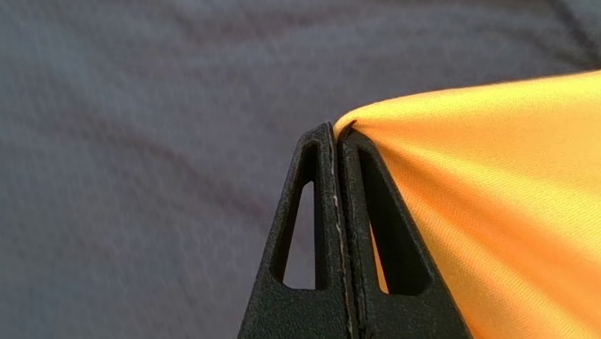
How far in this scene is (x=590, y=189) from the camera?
0.514 feet

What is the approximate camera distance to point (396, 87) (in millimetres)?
187

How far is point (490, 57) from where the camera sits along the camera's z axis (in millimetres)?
178

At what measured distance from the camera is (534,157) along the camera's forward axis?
0.157 meters

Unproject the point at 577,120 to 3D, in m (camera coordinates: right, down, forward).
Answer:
(0.087, -0.016, 0.154)

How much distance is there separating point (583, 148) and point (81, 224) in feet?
0.654

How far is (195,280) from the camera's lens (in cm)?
19.6

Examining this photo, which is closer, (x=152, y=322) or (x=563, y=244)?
(x=563, y=244)

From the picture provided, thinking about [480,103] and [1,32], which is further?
[1,32]

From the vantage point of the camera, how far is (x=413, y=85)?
0.185m

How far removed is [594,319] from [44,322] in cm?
21.2

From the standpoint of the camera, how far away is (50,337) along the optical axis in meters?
0.209

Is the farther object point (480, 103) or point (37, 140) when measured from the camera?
point (37, 140)

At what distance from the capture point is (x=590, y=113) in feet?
0.503

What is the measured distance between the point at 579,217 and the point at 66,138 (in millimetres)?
213

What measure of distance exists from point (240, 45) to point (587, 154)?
5.46 inches

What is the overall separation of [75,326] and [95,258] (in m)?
0.029

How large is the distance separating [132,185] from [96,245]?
3.0cm

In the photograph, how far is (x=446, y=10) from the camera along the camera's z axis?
0.185 meters

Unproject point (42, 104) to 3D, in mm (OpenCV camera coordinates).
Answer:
(-127, -32, 236)

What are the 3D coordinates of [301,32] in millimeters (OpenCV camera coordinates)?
(1, -57, 202)
